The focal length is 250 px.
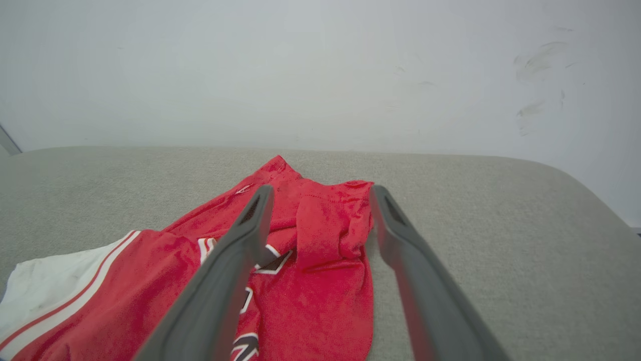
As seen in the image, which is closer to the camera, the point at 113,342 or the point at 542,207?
the point at 113,342

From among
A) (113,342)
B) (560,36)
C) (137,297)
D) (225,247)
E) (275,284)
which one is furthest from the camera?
(560,36)

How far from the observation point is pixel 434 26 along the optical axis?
412mm

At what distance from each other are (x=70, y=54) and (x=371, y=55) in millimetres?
682

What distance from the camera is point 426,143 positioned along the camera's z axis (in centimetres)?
53.4

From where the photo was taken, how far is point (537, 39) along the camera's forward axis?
398 mm

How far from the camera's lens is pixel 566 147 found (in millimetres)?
490

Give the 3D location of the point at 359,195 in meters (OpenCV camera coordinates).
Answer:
(0.036, 0.016, 0.215)

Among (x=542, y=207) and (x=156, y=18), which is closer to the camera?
(x=542, y=207)

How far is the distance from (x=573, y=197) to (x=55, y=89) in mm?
1082

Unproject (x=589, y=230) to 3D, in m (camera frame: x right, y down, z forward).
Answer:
(0.288, 0.057, 0.244)

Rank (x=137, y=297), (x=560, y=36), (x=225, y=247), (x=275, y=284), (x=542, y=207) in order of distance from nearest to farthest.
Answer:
(x=225, y=247)
(x=137, y=297)
(x=275, y=284)
(x=542, y=207)
(x=560, y=36)

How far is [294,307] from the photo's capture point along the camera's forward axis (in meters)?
0.18

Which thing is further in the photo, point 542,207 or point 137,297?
point 542,207

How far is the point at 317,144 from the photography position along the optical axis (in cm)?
57.5

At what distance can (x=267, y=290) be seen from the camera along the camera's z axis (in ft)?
0.63

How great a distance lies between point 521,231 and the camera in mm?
242

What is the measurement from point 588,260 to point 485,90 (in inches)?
13.77

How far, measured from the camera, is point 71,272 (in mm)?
209

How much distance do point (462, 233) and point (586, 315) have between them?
0.348 ft

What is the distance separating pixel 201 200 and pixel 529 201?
1.287 ft

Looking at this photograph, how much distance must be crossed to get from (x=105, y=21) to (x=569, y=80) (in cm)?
91.6

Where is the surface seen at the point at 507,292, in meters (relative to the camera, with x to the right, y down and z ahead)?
(0.153, 0.094, 0.192)
